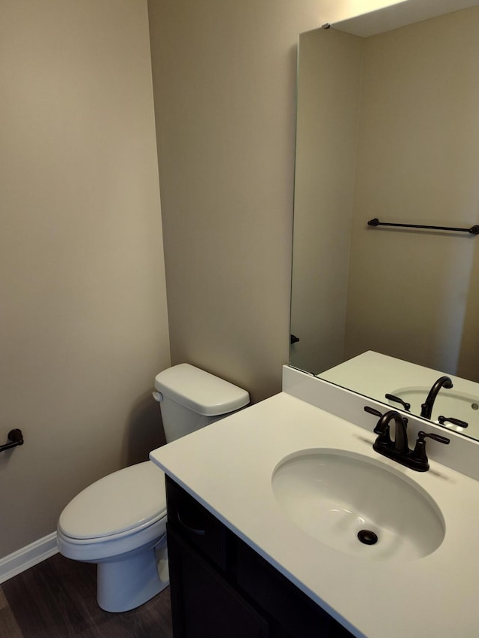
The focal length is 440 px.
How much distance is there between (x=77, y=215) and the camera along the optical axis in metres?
1.75

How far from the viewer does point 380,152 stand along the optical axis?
120cm

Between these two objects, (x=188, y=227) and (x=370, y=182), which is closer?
(x=370, y=182)

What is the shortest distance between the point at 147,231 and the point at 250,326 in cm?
68

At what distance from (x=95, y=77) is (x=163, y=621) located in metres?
2.10

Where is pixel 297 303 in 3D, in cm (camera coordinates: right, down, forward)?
(20, -5, 149)

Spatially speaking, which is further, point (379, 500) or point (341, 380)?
point (341, 380)

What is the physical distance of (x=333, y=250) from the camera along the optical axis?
1384 mm

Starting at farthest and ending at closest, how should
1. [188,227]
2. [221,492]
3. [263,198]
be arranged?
[188,227] > [263,198] > [221,492]

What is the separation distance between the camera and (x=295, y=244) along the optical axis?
1.44m

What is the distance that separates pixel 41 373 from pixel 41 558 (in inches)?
33.8

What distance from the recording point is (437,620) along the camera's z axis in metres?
0.73

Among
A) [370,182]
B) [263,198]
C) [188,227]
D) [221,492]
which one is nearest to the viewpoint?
[221,492]

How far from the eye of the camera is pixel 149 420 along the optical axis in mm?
2211

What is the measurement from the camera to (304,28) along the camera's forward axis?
1260 mm

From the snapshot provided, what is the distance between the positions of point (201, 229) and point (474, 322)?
1078mm

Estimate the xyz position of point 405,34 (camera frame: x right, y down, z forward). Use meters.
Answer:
(0.41, -0.71, 1.09)

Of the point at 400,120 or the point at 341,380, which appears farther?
the point at 341,380

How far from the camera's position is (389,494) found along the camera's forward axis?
3.67 ft

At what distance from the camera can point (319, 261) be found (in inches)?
55.8

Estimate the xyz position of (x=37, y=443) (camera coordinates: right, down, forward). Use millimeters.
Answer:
(-845, 522, 1837)

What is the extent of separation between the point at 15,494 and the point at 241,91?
1799mm

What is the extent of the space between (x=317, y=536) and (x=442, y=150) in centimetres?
99
